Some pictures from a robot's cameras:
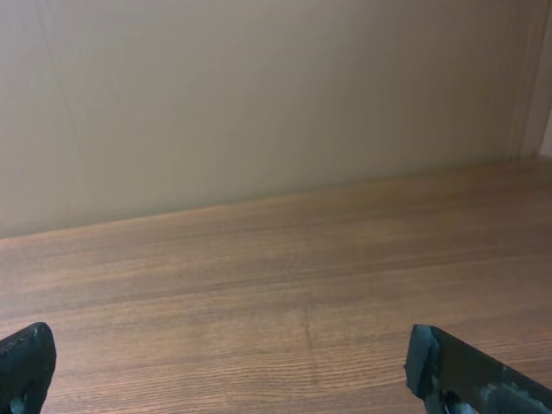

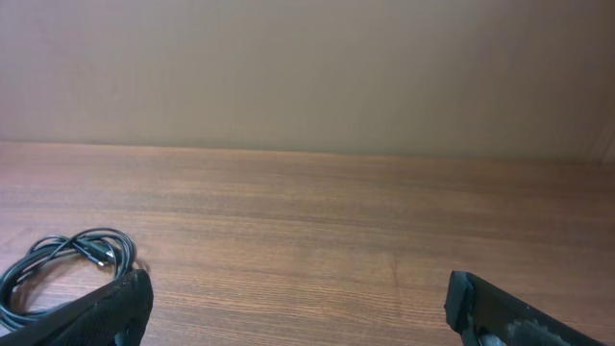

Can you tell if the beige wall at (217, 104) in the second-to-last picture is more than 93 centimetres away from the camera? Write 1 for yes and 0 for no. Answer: 0
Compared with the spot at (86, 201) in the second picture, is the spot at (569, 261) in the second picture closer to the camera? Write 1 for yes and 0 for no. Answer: 1
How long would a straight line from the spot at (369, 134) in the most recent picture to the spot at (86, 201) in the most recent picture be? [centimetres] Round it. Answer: ~50 centimetres
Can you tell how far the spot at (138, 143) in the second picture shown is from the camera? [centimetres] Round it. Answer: ~68 centimetres
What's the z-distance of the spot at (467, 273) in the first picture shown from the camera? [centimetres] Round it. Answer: ~41 centimetres
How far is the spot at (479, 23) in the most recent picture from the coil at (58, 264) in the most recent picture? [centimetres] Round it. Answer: ~69 centimetres
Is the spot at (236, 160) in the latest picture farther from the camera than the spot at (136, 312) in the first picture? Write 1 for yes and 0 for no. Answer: 1
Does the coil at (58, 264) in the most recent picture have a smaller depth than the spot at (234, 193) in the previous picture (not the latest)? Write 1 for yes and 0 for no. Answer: 1
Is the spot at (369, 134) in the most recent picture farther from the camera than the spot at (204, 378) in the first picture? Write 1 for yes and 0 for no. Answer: 1
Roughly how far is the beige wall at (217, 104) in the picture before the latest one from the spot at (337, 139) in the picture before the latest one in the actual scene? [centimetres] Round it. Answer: ~20 centimetres
